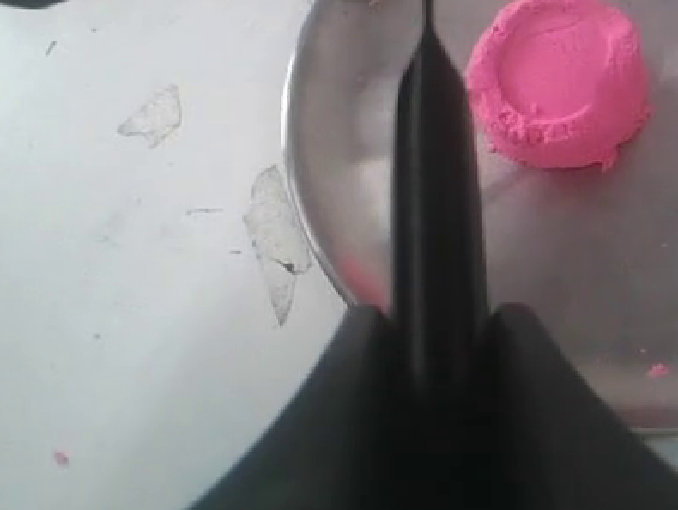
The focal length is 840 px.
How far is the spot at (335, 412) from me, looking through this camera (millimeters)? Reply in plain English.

About 93 millimeters from the camera.

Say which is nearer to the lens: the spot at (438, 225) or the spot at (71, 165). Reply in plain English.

The spot at (438, 225), it seems.

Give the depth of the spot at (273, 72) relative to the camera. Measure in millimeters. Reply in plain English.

Looks like 389 millimeters.

